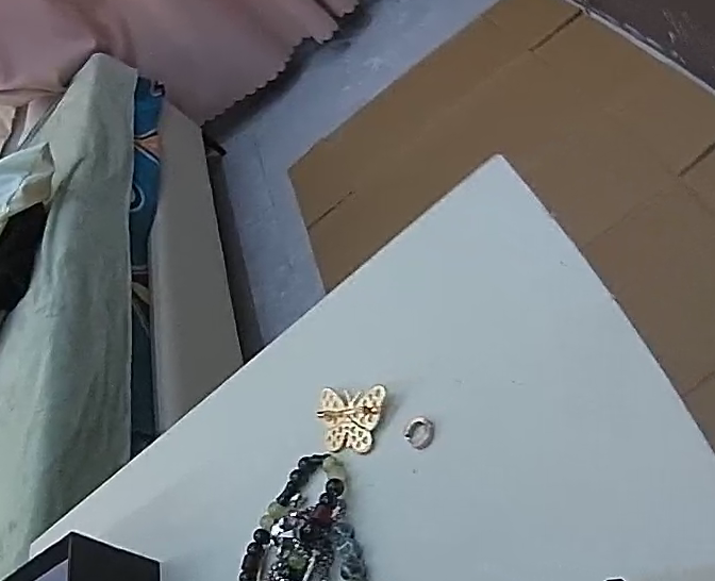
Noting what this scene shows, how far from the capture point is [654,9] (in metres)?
0.811

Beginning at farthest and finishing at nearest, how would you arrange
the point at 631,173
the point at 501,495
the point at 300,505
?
the point at 631,173 > the point at 300,505 > the point at 501,495

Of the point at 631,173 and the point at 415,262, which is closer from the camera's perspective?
the point at 415,262

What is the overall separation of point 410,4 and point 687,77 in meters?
0.849

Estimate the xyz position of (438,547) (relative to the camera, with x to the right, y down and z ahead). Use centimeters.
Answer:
(3.2, 9.6, 23.4)

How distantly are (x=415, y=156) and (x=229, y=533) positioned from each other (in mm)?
947

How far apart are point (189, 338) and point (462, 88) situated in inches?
27.09

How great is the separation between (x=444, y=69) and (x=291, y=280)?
52.6 cm

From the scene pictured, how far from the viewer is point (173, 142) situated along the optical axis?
1427 mm

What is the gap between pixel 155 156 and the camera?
125.4 centimetres

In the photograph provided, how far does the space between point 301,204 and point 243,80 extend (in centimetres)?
53.4

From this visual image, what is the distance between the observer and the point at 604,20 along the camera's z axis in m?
1.040

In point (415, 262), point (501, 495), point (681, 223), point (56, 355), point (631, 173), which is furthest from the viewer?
point (631, 173)

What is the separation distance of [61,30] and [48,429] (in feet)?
4.067

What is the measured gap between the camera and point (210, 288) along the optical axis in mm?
1063

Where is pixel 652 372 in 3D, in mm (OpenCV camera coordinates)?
(104, 26, 213)

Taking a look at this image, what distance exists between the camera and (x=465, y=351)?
27.5cm

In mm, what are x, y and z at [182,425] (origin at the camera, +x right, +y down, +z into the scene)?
(-108, 81, 386)

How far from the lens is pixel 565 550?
7.90 inches

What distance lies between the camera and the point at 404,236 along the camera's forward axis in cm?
34.1

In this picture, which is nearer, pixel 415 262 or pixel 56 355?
pixel 415 262

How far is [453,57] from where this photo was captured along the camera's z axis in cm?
126.6

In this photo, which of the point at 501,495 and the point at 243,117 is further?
the point at 243,117
